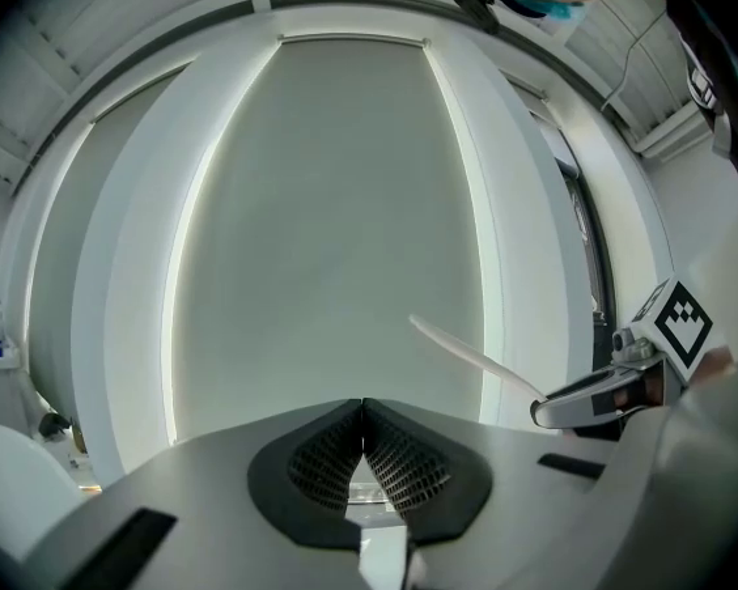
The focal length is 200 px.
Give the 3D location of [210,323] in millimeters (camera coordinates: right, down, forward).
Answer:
(-377, 65, 388)

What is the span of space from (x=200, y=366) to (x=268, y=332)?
20.9 cm

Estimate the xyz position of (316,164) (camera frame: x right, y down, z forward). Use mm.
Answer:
(-139, -352, 467)

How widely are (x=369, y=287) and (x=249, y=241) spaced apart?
308 mm

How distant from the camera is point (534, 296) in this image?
0.334 meters

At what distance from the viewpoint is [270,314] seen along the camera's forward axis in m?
0.406

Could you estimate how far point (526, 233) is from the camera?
1.158ft

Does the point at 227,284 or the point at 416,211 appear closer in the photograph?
the point at 227,284

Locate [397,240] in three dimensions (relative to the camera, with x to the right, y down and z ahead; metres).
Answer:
(0.066, -0.130, 0.457)

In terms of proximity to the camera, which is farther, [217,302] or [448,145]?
[448,145]

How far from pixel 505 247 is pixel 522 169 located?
190mm

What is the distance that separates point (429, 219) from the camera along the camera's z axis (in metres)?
0.475

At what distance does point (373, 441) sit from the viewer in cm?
8.9

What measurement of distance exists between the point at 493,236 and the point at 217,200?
72.7 centimetres

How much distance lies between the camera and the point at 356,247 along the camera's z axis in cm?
44.5

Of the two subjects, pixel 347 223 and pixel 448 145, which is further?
pixel 448 145

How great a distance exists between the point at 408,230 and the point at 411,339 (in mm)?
257

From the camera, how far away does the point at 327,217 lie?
1.470ft

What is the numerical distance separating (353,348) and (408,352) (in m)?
0.123

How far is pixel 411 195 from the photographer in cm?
48.0

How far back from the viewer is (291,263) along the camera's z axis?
42.5 cm
